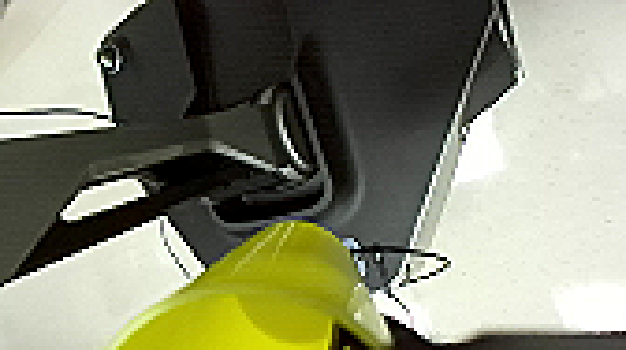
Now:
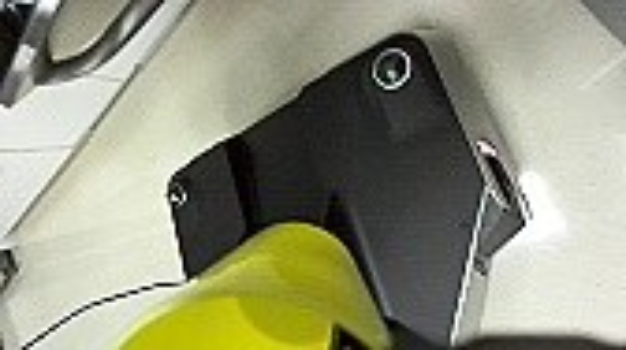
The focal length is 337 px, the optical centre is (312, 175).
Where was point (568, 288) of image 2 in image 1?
[532, 175]
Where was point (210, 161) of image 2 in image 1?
[152, 12]
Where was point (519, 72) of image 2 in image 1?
out of view
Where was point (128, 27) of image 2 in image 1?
out of view
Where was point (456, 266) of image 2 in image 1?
[445, 113]
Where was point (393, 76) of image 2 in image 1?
out of view
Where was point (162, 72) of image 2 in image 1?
out of view
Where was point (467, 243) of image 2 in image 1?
[461, 86]
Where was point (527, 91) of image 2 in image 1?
out of view
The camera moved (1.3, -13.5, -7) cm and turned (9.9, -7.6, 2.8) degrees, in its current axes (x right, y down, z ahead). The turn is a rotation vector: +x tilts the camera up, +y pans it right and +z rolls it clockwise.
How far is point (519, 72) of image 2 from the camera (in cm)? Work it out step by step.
Same point in image 1: out of view, so can't triangulate
Estimated depth ≈ 63.6 cm
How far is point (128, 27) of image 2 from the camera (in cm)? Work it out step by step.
Same point in image 1: out of view, so can't triangulate
Estimated depth ≈ 36.4 cm
